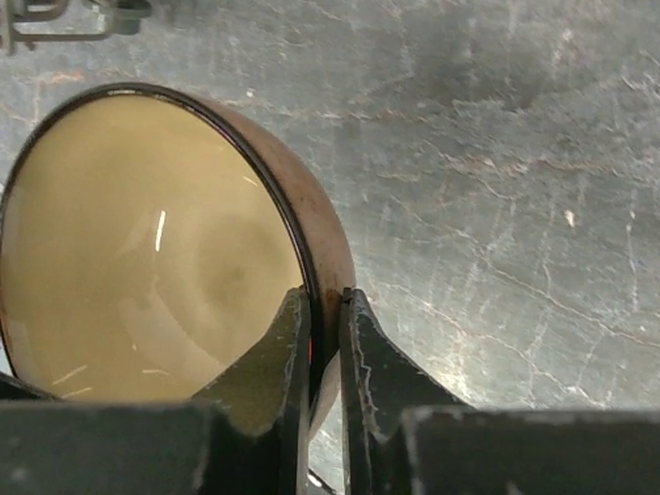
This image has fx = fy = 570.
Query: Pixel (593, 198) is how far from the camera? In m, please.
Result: About 0.192 metres from the camera.
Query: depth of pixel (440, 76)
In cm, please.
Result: Depth: 21.6 centimetres.
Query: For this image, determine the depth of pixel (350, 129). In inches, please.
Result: Depth: 10.0 inches.
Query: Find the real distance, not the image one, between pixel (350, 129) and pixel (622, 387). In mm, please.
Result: Estimated: 150 millimetres.
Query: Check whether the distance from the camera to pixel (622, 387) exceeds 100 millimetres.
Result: Yes.
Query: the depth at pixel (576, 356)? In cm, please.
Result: 21.4 centimetres or so.
